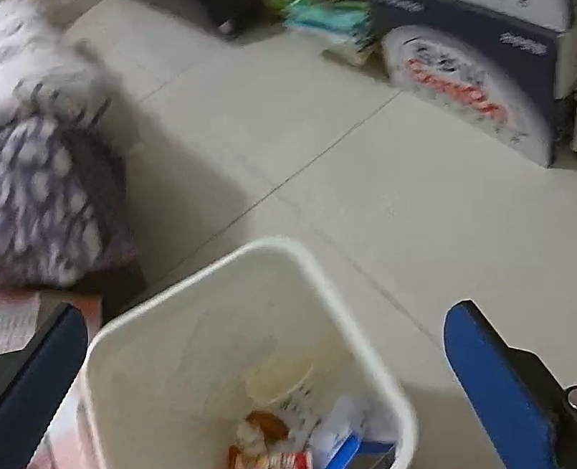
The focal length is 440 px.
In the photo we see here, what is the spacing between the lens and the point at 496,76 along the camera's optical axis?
57.4cm

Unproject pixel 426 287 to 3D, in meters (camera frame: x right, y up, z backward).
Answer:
(0.191, -0.075, -0.590)

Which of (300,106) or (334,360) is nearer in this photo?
(334,360)

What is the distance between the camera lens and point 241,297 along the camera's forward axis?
0.398 metres

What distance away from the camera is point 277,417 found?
0.533 metres

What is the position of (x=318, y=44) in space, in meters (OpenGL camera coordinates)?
(0.077, 0.463, -1.016)

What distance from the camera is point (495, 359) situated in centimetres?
8.6

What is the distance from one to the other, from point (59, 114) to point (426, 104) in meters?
0.637

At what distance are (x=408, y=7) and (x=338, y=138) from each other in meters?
0.277

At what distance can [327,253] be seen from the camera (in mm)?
675

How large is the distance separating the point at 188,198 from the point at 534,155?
2.076 feet

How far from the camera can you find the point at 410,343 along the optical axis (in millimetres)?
554

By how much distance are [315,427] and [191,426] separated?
0.148m

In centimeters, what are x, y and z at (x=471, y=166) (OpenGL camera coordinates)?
(29.9, 10.6, -67.4)

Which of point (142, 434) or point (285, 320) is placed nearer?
point (142, 434)

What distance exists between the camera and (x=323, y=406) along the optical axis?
51.2cm

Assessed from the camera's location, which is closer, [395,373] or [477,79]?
[395,373]

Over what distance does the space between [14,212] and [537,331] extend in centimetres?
68.0

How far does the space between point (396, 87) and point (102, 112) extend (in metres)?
0.556

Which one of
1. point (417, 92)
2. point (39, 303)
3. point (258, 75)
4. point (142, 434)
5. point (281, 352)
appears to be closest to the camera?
point (142, 434)

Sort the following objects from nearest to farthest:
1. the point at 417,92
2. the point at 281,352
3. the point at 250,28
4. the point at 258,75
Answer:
the point at 281,352, the point at 417,92, the point at 258,75, the point at 250,28

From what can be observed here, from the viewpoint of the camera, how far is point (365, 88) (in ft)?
2.836

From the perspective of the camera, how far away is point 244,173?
2.749 feet
